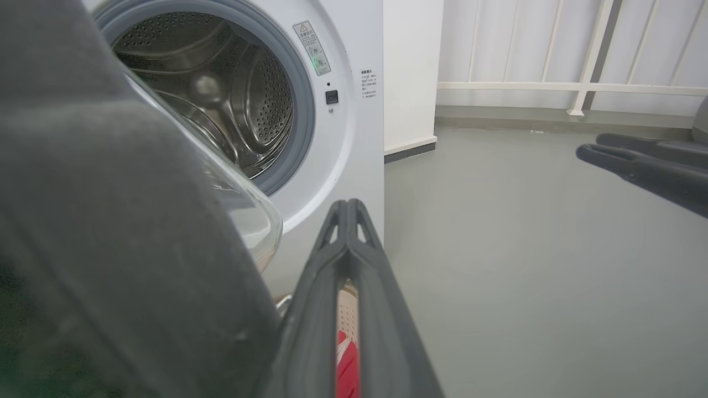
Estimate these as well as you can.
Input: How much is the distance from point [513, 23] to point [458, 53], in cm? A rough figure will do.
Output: The direct distance between point [513, 23] and point [458, 53] works out to 34 cm.
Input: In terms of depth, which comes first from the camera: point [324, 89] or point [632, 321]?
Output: In the depth comparison of point [324, 89] and point [632, 321], the closer one is point [324, 89].
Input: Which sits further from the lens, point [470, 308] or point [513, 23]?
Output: Comparing how far point [513, 23] and point [470, 308] are from the camera, the farther is point [513, 23].
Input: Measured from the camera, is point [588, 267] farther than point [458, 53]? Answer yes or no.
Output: No.
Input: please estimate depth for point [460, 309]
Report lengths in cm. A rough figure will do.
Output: The picture puts point [460, 309] at a depth of 64 cm.
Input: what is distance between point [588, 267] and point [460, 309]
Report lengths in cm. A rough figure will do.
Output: Going straight from point [588, 267] to point [460, 309] covers 39 cm.
